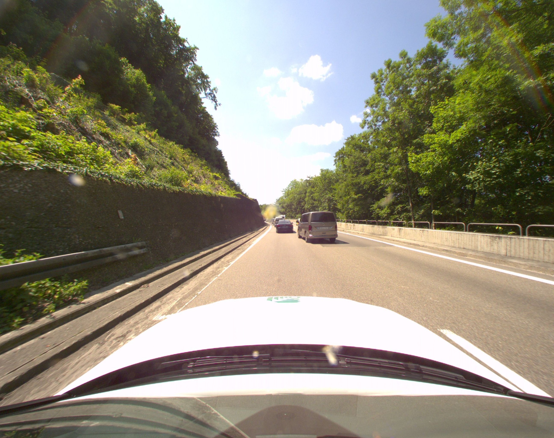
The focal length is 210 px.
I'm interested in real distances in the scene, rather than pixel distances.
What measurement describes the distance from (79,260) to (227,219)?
11.6 metres

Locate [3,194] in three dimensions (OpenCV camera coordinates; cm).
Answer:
(-503, -42, 376)

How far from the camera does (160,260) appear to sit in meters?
6.21

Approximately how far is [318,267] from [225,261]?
11.0ft

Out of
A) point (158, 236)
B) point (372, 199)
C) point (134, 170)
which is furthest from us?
point (372, 199)

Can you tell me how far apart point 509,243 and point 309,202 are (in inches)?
2207

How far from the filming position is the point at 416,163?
13592 mm

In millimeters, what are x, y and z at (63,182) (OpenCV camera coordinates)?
(-4384, -704, 4182)

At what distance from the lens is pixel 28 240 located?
370 centimetres

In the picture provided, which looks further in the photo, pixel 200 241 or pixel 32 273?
pixel 200 241

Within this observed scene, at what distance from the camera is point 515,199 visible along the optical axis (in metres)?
10.4

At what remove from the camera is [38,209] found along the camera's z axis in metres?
3.86

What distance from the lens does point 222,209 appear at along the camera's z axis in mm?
14828

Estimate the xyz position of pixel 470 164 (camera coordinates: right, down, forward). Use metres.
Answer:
(11.04, -3.05, 12.08)

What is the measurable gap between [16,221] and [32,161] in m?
1.57

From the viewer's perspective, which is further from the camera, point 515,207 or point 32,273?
point 515,207

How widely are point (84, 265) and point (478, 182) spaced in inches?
669

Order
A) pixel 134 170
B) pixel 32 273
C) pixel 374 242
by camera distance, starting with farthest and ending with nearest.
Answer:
pixel 374 242 > pixel 134 170 > pixel 32 273

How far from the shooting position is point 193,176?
22707 mm

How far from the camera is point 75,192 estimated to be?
429 centimetres

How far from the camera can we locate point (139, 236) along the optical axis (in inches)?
224

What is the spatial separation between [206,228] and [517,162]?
16042 millimetres

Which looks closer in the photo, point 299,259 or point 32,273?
point 32,273
